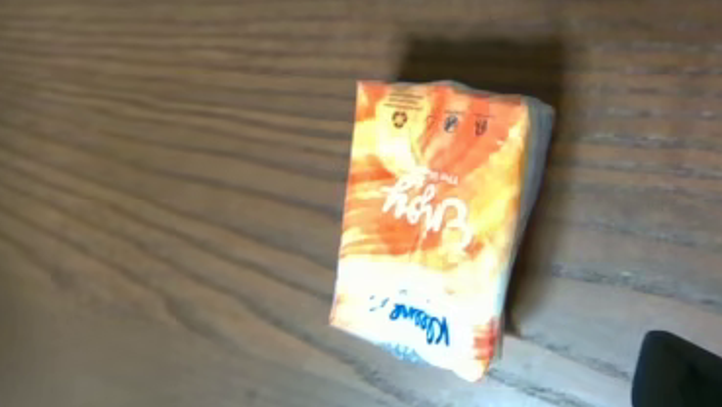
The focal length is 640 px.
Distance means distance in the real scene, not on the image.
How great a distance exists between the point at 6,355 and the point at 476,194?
0.289 meters

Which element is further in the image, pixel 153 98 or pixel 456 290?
pixel 153 98

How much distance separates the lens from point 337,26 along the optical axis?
8.27 inches

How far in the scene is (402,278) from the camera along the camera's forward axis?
17.5cm

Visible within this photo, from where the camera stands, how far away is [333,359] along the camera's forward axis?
0.740ft

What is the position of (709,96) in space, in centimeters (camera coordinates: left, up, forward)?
(-8.5, 2.6, 16.3)

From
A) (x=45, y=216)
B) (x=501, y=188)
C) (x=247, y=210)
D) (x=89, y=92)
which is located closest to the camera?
(x=501, y=188)

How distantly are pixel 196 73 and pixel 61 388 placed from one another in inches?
7.08

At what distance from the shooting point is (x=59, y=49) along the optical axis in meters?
0.283

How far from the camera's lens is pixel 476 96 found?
6.46 inches

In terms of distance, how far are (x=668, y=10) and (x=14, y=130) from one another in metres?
0.291

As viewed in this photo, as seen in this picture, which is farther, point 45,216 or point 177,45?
point 45,216

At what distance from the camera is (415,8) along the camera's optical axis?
19.7cm

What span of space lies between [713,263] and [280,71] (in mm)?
142

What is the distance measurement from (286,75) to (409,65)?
4.7cm

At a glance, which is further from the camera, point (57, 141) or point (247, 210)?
point (57, 141)

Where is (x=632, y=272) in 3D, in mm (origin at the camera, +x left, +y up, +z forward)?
(-71, -18, 176)

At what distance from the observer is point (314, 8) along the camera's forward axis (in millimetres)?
214

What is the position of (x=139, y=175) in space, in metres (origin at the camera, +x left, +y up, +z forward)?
(0.095, 0.012, 0.264)

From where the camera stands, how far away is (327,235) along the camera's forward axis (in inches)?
8.69

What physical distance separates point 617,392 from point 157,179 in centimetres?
18.3

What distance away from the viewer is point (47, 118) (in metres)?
0.292

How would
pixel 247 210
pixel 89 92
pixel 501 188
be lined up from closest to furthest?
1. pixel 501 188
2. pixel 247 210
3. pixel 89 92
